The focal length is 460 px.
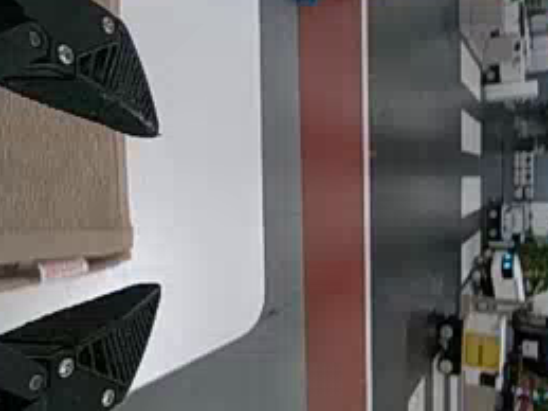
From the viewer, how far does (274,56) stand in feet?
6.981

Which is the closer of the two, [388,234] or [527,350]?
[388,234]

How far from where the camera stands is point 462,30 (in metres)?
6.131

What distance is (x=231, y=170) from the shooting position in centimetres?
45.7

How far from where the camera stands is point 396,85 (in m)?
3.731

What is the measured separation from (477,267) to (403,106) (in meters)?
4.231

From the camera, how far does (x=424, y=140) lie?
449.3cm

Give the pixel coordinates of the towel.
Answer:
(37, 168)

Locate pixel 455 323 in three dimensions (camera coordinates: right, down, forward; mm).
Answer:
(2042, 1318, 4944)

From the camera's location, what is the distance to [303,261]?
8.003ft

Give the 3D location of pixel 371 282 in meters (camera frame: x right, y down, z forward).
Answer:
(0.707, 0.557, 3.258)

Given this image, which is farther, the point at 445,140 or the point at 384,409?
the point at 445,140

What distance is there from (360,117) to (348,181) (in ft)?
1.584

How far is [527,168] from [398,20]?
36.440 feet

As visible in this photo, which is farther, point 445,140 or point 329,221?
point 445,140

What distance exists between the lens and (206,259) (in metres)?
0.428

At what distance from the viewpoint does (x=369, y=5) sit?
10.535 feet

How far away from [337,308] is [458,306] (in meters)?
3.945
